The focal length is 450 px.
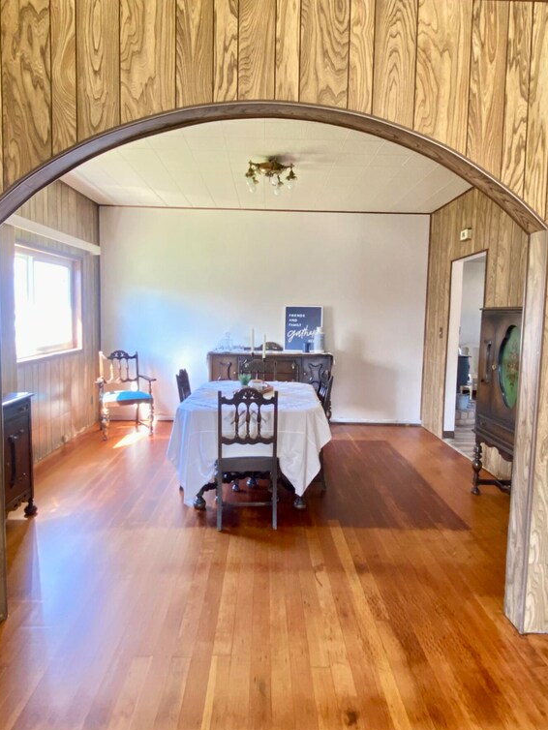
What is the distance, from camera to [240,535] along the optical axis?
9.71 feet

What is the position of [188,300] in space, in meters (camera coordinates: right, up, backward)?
(-1.11, 0.84, -5.82)

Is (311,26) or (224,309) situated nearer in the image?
(311,26)

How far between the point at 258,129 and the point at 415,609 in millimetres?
3169

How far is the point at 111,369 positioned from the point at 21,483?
2.80 m

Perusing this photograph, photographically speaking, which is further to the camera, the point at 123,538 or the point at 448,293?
the point at 448,293

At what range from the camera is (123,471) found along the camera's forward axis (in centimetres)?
411

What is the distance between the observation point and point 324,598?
2.33 m

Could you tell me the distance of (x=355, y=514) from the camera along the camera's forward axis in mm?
3290

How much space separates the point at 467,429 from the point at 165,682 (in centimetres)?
490

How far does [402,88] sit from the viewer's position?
1771mm

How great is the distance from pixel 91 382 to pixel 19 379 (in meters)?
1.64

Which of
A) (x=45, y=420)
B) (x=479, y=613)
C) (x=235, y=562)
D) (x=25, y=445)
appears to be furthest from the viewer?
(x=45, y=420)

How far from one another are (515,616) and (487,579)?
38cm

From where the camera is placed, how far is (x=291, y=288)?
229 inches

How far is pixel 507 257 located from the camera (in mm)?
3828

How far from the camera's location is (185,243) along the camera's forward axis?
5.73 metres

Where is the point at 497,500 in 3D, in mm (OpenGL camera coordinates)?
(1790, -1080, -3636)

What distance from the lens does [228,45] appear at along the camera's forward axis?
68.6 inches

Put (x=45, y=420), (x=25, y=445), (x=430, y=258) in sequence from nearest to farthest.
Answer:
(x=25, y=445), (x=45, y=420), (x=430, y=258)

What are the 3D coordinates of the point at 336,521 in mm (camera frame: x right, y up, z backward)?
(437, -1089, -3178)

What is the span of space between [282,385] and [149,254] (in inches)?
109

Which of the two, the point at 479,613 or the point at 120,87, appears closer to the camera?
the point at 120,87
